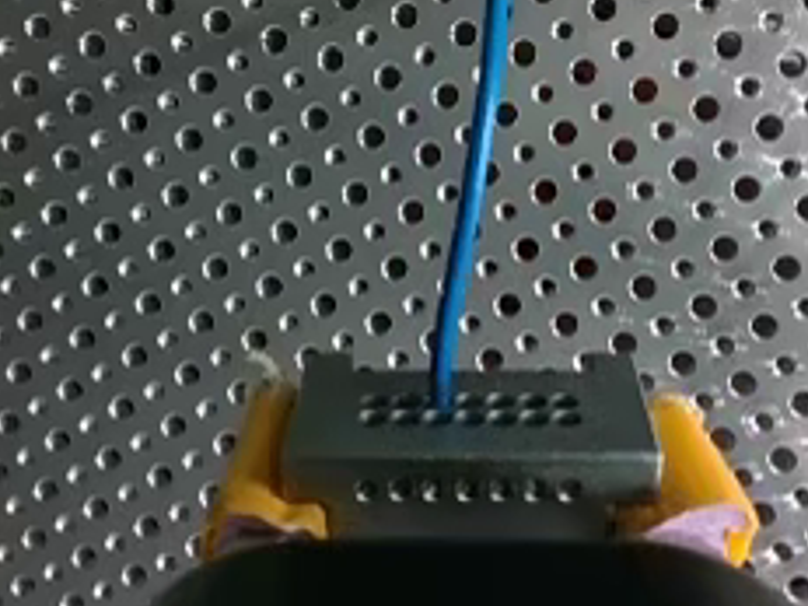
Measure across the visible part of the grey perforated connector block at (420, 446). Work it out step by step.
Actual size ≈ 4.1 cm
Edges: (285, 446), (655, 446)
Apparent size = 655 - 285 = 370 px
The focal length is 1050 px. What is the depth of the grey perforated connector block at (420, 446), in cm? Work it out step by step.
Distance from the camera = focal length · actual size / apparent size = 1050 · 4.1 / 370 = 11.6 cm
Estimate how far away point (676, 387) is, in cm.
34.5
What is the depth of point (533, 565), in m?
0.082
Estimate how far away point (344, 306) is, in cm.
35.7
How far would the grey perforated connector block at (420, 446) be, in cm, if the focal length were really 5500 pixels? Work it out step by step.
Distance from the camera = focal length · actual size / apparent size = 5500 · 4.1 / 370 = 60.9 cm
